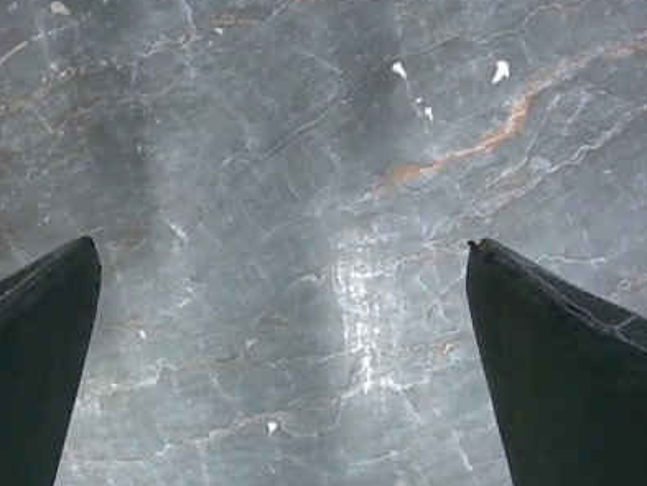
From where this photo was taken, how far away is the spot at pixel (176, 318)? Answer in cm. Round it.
32 cm
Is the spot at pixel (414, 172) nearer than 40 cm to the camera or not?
yes
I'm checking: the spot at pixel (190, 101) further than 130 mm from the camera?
yes
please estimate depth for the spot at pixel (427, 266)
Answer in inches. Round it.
12 in
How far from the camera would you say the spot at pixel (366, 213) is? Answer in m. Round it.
0.31 m
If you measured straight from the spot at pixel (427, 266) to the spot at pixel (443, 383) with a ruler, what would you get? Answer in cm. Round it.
6 cm
